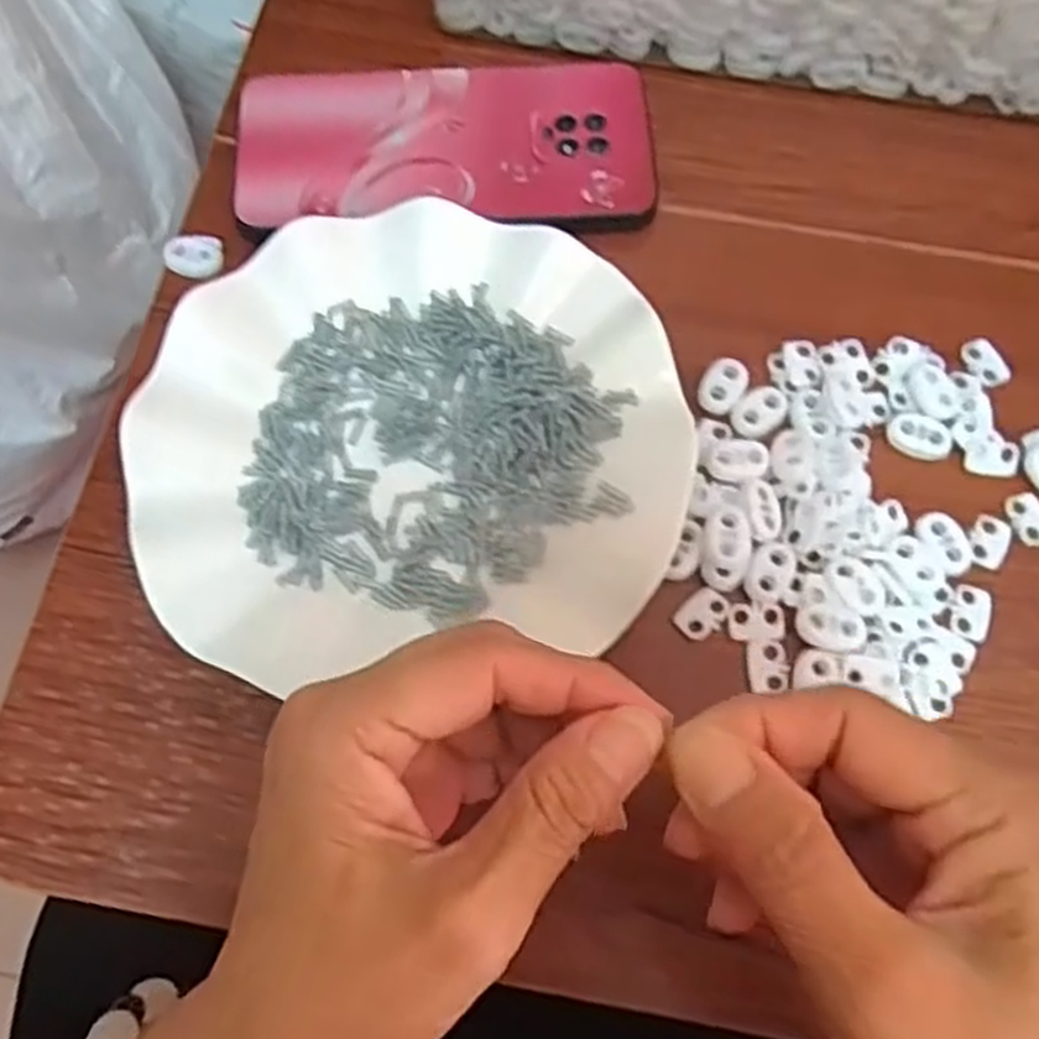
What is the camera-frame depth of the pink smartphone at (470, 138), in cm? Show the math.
Edge pixels: (236, 149), (653, 143)
Actual size parallel to the image plane ~ 16.7 cm
Apparent size = sqrt((653 - 236)**2 + (149 - 143)**2) = 417 px
Focal length ~ 950 px
Distance = focal length * actual size / apparent size = 950 * 16.7 / 417 = 38.0 cm
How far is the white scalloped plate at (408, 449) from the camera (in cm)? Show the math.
Edge pixels: (119, 445), (696, 445)
Actual size parallel to the image plane ~ 20.2 cm
Apparent size = 696 - 119 = 577 px
Distance = focal length * actual size / apparent size = 950 * 20.2 / 577 = 33.3 cm
